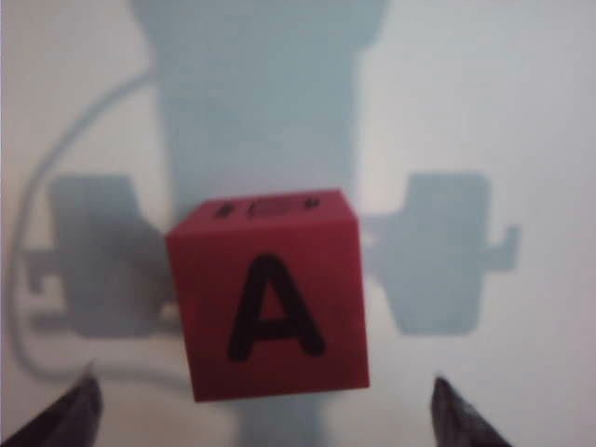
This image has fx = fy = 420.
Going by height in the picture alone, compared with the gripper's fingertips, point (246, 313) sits higher.
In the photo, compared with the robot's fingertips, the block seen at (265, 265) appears higher.
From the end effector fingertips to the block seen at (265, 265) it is 2.9cm.
